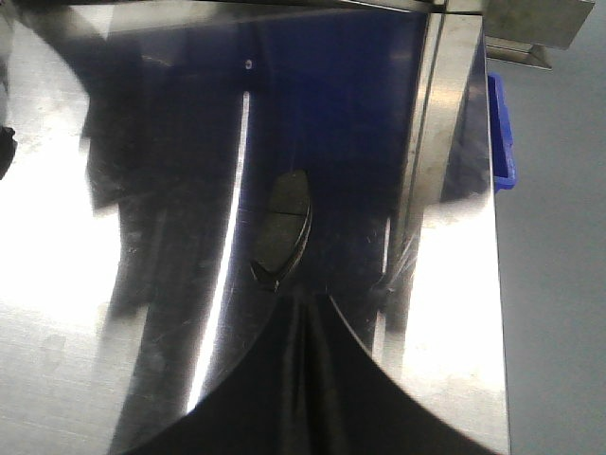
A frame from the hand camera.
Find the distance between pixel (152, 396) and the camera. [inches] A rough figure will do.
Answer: Roughly 12 inches from the viewpoint.
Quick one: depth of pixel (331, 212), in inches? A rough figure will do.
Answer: About 15 inches from the camera.
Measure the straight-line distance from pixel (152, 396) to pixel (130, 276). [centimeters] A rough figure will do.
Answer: 9 centimeters or so.
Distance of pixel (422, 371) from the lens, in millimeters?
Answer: About 300 millimeters.
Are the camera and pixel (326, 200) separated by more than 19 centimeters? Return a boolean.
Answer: true
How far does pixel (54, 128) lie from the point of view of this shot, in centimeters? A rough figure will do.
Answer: 46 centimeters, roughly.
